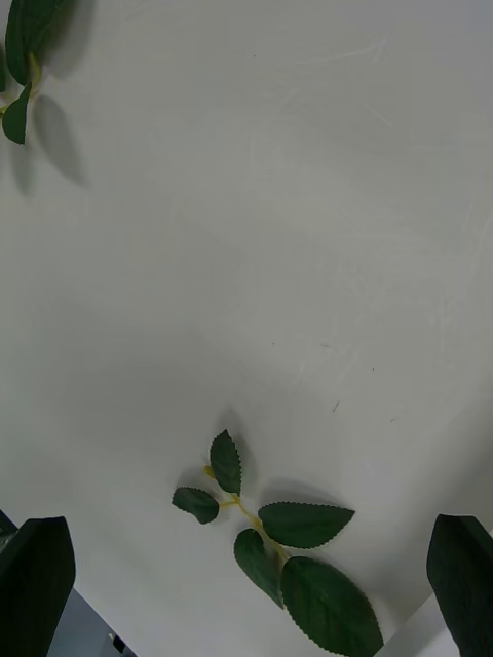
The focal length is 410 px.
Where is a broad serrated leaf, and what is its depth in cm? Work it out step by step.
Pixel: (326, 606)
Edge pixels: (305, 633), (353, 585)
Size in the image = √((353 − 305)² + (633 − 585)²) = 68 px
True size ≈ 4.1 cm
Distance from the camera = focal length × true size ÷ size in the image = 410 × 4.1 ÷ 68 = 24.7 cm
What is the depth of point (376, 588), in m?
0.223
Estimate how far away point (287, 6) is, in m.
0.183
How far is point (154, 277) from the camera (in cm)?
25.7
